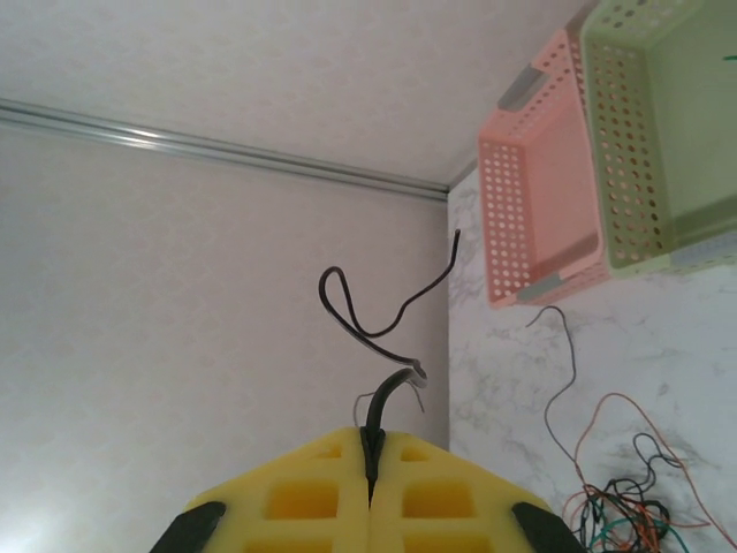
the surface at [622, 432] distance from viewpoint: 48.0 centimetres
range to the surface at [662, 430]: 43.6 centimetres
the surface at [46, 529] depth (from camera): 67.7 centimetres
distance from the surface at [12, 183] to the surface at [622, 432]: 100.8 centimetres
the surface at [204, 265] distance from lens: 85.2 centimetres
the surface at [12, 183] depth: 79.3 centimetres
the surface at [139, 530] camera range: 71.2 centimetres
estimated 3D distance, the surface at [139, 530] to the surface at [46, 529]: 12.8 centimetres
